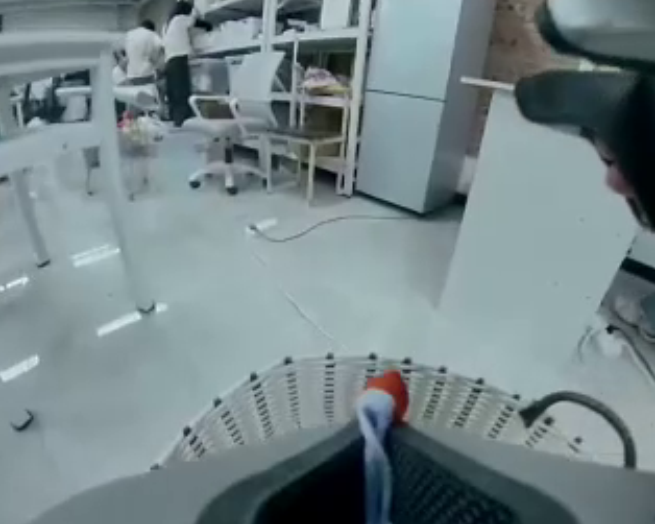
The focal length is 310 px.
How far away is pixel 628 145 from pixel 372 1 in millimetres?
2065

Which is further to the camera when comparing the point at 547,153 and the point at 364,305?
the point at 364,305

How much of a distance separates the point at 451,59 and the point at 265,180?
1.452 m

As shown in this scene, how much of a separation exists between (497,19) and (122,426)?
2.662m

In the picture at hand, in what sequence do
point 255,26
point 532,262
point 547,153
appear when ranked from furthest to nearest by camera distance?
point 255,26
point 532,262
point 547,153

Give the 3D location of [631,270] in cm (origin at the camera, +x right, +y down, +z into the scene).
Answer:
(182.1, 4.7, 138.6)

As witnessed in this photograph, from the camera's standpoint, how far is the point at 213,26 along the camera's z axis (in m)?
2.973

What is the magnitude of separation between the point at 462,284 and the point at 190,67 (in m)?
3.359

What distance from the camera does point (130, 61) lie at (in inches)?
140.92

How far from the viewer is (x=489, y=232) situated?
2.797ft

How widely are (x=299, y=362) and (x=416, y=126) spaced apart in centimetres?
165.2

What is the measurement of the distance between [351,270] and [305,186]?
111.9 cm

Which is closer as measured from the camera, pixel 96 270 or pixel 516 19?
pixel 96 270

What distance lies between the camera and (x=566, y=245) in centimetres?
69.1

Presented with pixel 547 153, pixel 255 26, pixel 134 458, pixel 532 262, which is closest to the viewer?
pixel 134 458

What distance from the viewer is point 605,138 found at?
100mm

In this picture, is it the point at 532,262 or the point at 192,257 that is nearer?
the point at 532,262

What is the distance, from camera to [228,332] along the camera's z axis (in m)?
0.934

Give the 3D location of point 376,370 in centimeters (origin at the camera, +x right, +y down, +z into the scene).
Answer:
(5.3, 12.2, 33.8)

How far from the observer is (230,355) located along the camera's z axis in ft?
2.804

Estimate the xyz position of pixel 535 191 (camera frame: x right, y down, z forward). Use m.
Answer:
(0.548, -0.194, 0.717)

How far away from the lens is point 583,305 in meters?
0.697

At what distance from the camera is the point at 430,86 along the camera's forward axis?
149.2cm
